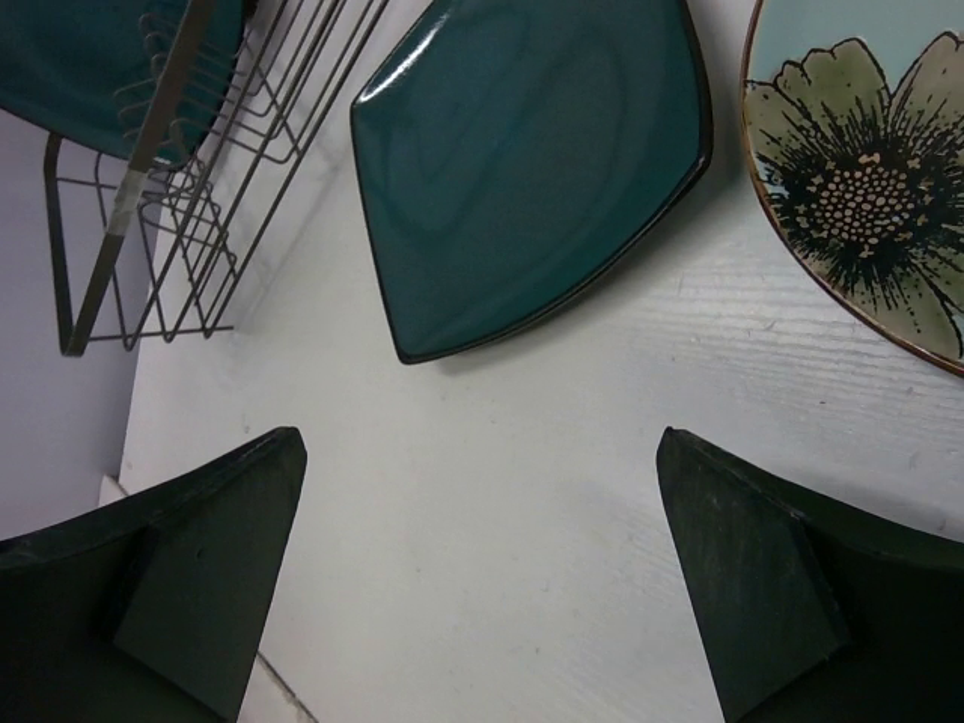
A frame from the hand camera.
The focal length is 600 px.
What lateral correction lines the TCP up with the flowered plate at (866,181)? Use millimeters. A rough figure will do. right 111
How far in front of the tool tip does the flowered plate at (866,181) sit along the gripper's axis, ignoring sideways offset? Use millimeters. A rough figure will do. 67
